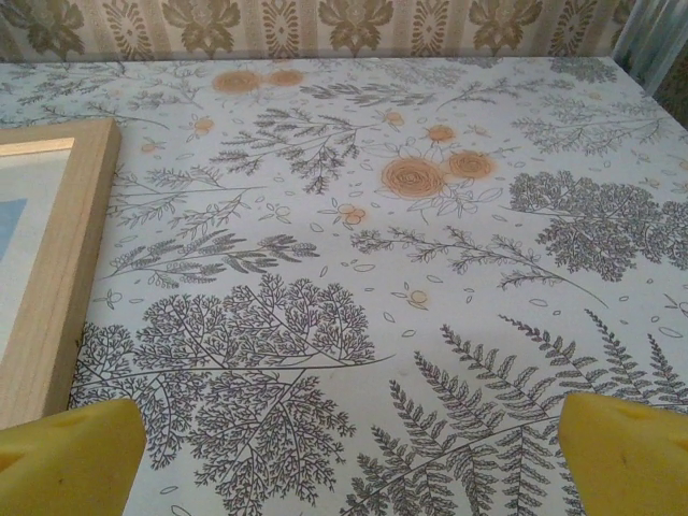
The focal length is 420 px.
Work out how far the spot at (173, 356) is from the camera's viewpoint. Measured from the camera, the spot at (173, 356) is 184 mm away.
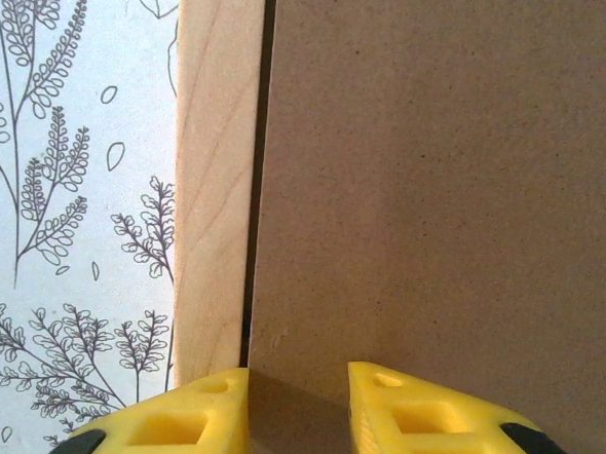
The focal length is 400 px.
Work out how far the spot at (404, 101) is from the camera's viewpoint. Measured from the camera, the spot at (404, 101) is 77 mm away.
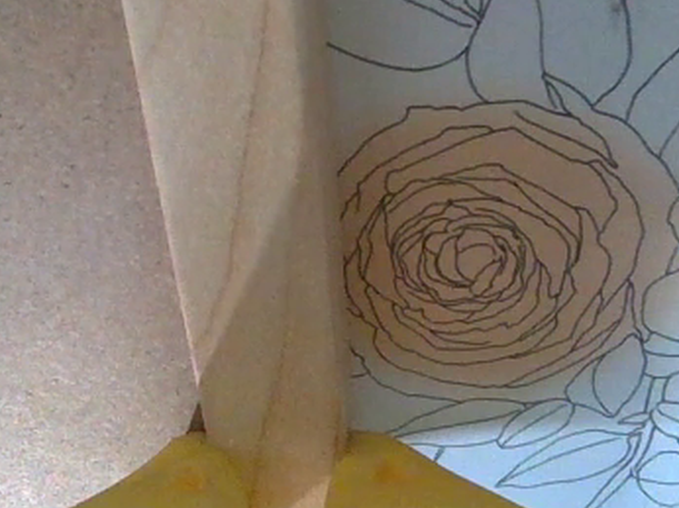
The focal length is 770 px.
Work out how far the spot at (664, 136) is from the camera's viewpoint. Measured from the camera, the spot at (664, 136) is 79 mm away.
